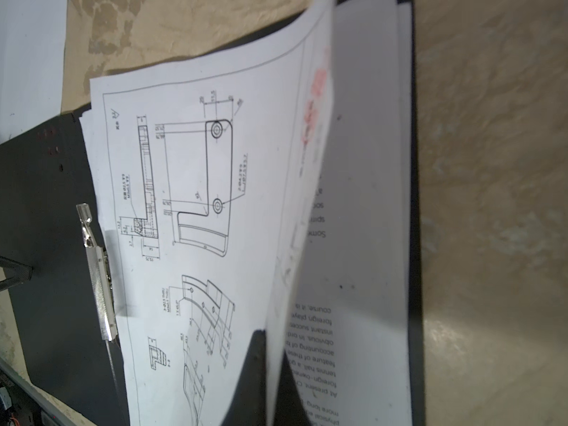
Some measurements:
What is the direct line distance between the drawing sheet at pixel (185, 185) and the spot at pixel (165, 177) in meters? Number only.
0.018

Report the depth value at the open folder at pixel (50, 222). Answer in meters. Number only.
0.224

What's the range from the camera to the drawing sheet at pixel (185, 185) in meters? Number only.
0.148

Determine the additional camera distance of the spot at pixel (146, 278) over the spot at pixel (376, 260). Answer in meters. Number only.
0.061

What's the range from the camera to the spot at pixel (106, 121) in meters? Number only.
0.168

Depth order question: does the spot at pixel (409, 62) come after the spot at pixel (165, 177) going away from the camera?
no

